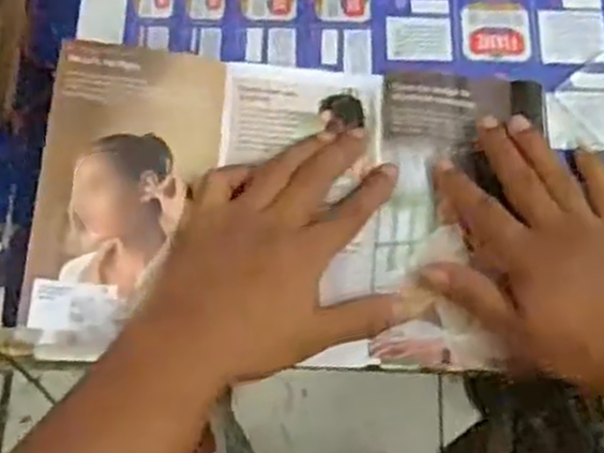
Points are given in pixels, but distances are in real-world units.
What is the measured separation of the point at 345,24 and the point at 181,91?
118 mm

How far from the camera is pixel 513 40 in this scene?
0.520 metres

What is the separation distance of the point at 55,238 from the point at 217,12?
18.0cm

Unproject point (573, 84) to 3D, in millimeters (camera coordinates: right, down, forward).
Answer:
(173, -91, 515)

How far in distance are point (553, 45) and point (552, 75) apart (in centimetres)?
2.1

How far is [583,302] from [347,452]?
79.7 centimetres

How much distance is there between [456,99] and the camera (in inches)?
19.87

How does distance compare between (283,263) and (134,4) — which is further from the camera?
(134,4)

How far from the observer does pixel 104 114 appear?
18.89 inches

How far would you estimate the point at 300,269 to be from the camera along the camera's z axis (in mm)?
459

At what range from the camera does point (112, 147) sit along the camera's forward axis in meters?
0.479

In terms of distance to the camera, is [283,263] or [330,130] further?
[330,130]

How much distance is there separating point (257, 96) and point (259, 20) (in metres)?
0.058

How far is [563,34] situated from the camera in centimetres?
52.3

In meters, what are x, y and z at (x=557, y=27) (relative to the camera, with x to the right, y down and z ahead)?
(0.167, -0.131, 0.524)

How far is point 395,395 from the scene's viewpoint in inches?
47.14

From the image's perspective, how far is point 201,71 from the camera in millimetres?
500

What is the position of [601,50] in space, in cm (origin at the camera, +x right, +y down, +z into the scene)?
(19.4, -11.4, 52.0)

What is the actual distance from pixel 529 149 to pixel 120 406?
276 mm

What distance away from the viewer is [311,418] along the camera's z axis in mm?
1179
